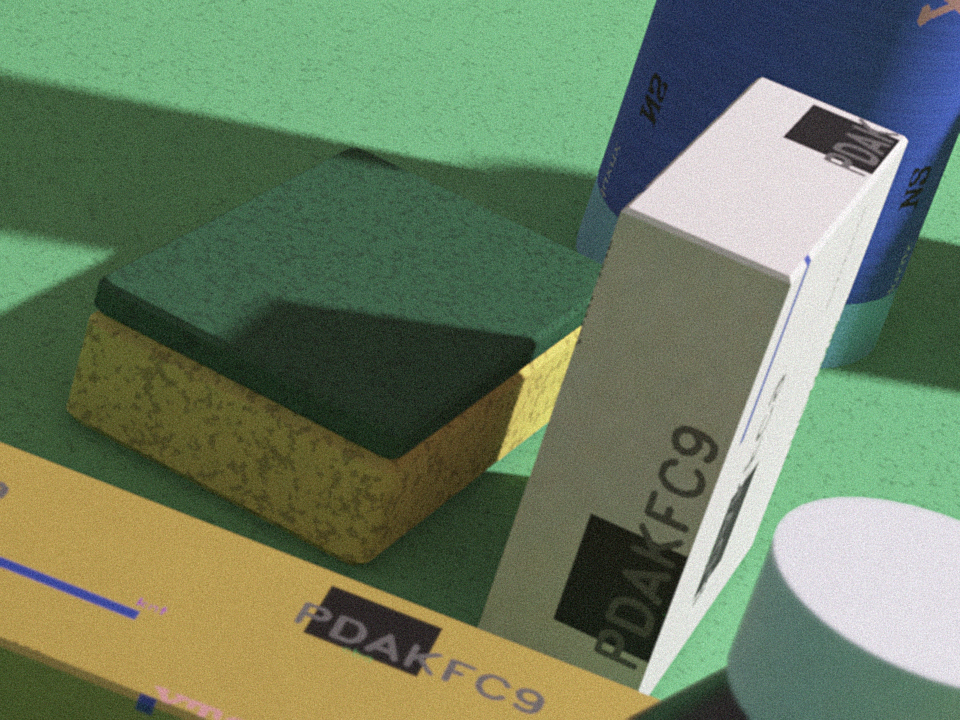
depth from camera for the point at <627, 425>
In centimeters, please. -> 46.2
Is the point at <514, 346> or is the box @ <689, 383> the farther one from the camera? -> point at <514, 346>
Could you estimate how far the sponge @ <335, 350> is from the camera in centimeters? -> 50.6
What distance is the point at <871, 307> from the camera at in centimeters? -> 62.0
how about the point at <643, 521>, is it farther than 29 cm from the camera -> Yes.
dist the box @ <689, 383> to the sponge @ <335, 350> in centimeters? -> 7.5
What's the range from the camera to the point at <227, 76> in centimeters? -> 66.3
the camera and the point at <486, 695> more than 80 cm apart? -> No.
